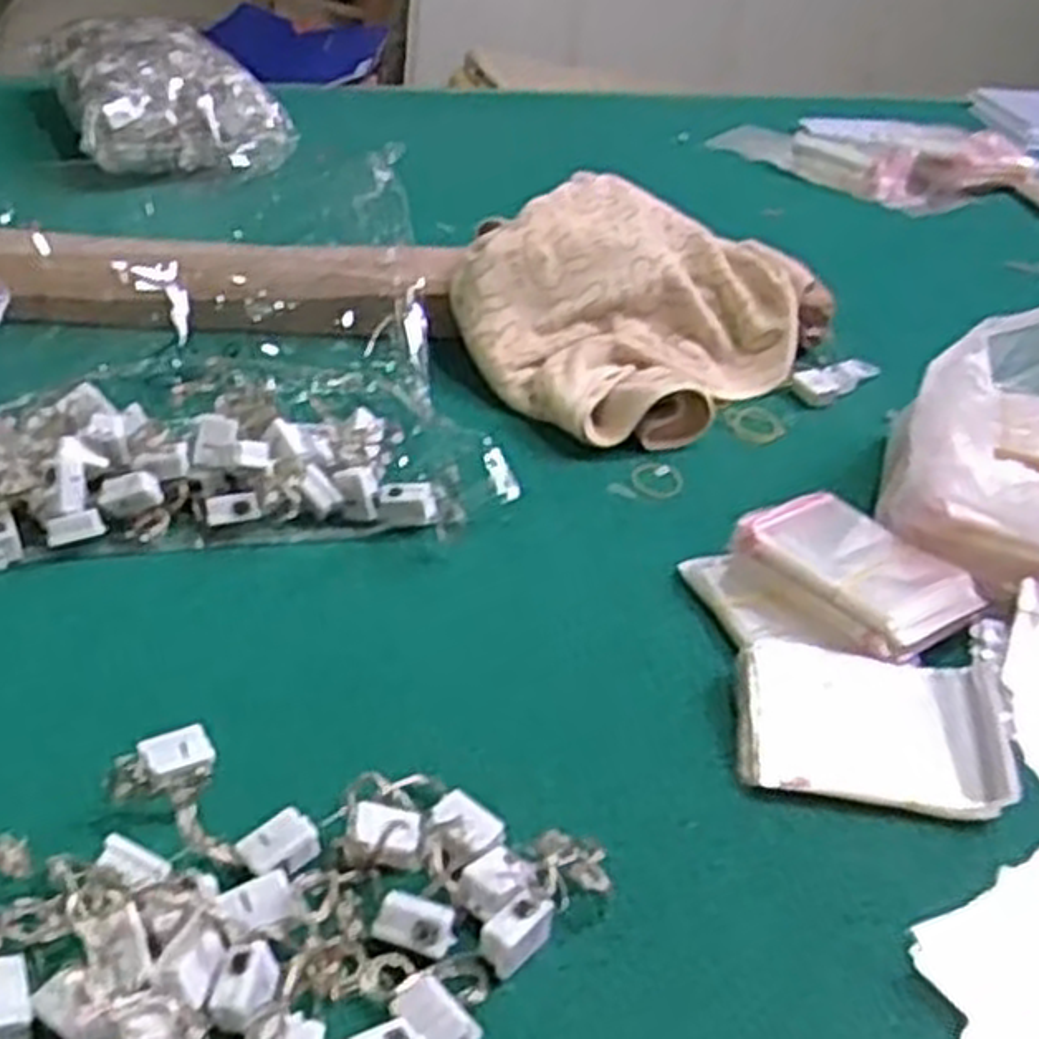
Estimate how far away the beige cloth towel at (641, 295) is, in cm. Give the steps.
Endpoints: (472, 241), (782, 386)
Actual size ≈ 22.6 cm
Apparent size = √((782 − 472)² + (386 − 241)²) = 342 px
Focal length ≈ 1190 px
Depth = focal length × actual size / apparent size = 1190 × 22.6 / 342 = 78.6 cm
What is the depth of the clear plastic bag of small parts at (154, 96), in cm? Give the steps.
Endpoints: (57, 99), (280, 101)
Actual size ≈ 19.9 cm
Apparent size = √((280 − 57)² + (101 − 99)²) = 223 px
Depth = focal length × actual size / apparent size = 1190 × 19.9 / 223 = 106.2 cm
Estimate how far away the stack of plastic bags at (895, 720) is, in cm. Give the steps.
Endpoints: (736, 716), (1013, 748)
Actual size ≈ 12.1 cm
Apparent size = √((1013 − 736)² + (748 − 716)²) = 279 px
Depth = focal length × actual size / apparent size = 1190 × 12.1 / 279 = 51.6 cm
